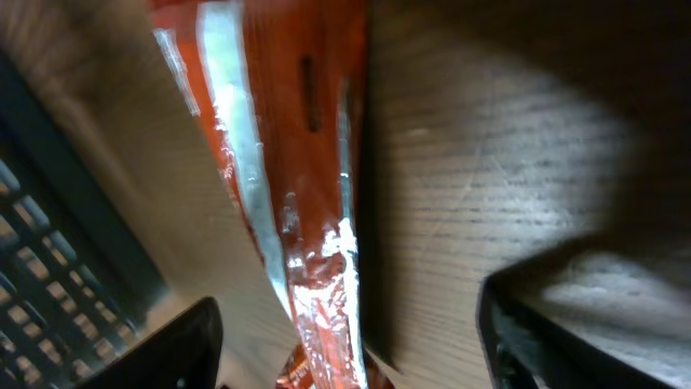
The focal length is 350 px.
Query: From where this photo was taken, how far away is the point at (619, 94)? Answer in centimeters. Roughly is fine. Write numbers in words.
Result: five centimetres
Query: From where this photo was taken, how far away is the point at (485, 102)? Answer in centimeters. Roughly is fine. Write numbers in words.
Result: seven centimetres
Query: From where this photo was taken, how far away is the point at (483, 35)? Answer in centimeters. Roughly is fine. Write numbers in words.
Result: six centimetres
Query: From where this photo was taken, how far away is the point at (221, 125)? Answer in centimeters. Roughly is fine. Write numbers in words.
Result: eight centimetres
